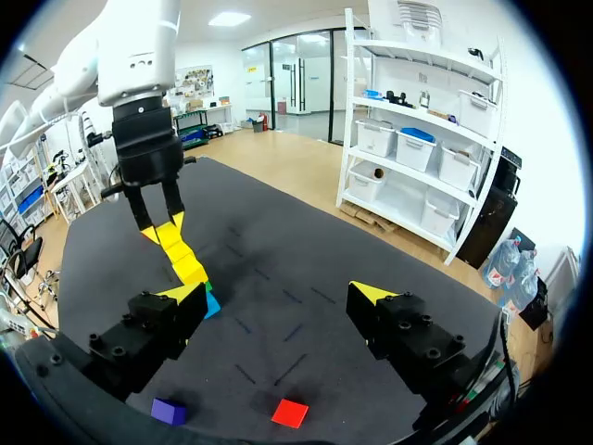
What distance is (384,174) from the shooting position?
4.653ft

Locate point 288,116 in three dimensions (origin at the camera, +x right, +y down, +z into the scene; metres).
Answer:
(0.107, -2.129, 3.820)

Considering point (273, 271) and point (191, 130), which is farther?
point (191, 130)

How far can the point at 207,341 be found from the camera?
21.3cm

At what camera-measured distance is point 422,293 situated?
258mm

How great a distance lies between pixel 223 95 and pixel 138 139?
4.493 meters

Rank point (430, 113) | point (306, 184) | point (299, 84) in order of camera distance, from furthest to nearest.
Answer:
point (299, 84) > point (306, 184) > point (430, 113)

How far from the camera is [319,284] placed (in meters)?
0.296

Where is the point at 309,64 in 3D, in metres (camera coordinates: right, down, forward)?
(0.467, -2.786, 2.794)

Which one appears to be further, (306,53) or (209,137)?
(209,137)

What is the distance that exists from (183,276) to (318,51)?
149.99 inches

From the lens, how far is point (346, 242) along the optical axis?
0.368 metres

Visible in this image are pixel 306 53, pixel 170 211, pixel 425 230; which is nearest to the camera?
pixel 170 211

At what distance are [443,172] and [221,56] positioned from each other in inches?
175.65

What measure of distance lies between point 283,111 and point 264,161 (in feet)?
6.269

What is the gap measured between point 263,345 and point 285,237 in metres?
0.213

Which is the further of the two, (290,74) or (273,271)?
(290,74)

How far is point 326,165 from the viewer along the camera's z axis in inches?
100.80

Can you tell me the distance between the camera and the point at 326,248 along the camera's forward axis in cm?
35.7

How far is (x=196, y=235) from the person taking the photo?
387 millimetres

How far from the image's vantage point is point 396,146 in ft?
4.187

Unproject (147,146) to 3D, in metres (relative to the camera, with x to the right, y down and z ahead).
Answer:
(-0.126, -0.064, 0.141)

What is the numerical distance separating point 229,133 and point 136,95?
14.678 feet
